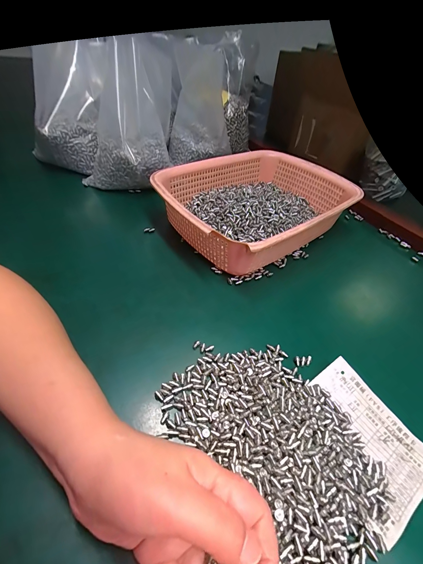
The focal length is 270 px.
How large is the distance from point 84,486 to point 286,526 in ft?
0.45

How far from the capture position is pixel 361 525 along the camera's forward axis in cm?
18.8

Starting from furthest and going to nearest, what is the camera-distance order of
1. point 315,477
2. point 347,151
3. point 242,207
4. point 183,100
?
point 347,151
point 183,100
point 242,207
point 315,477

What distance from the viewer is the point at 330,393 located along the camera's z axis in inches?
9.91

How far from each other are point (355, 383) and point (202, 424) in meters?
0.15

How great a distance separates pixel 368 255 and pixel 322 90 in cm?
41.6

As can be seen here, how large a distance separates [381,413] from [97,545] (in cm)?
24.6

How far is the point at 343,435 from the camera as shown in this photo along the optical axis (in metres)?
0.23

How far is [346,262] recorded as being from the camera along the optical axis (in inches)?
17.02

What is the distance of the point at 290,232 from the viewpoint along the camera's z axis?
1.029ft

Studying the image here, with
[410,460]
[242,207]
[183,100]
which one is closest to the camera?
[410,460]

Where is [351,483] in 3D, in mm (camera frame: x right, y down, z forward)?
(106, 152, 202)

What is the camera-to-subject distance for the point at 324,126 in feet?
1.78

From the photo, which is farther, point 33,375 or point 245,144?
point 245,144

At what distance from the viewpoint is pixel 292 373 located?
26.7 centimetres

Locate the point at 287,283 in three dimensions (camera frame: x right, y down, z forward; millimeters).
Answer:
(109, 3, 379)

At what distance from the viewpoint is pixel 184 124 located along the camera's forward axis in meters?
0.52

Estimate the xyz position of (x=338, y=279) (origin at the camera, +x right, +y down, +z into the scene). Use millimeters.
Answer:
(196, -3, 413)

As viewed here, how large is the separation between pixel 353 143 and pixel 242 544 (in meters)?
0.63

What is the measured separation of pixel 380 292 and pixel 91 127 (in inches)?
22.37

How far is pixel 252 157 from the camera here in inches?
19.30

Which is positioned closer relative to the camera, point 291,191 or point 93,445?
point 93,445

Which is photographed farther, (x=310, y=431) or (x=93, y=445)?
(x=310, y=431)
